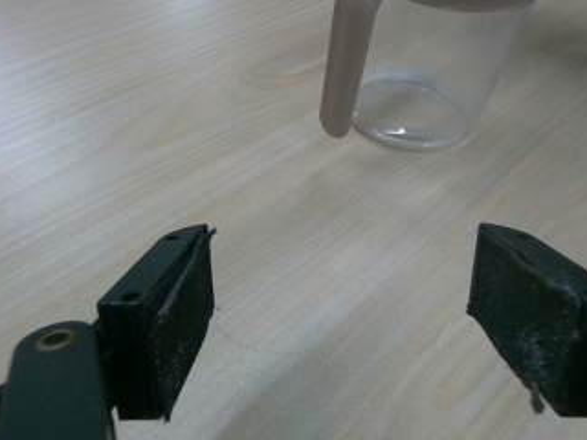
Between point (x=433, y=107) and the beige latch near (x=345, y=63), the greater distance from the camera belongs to point (x=433, y=107).
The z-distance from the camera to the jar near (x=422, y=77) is 17.7 cm.
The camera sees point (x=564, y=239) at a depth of 17.7 cm.
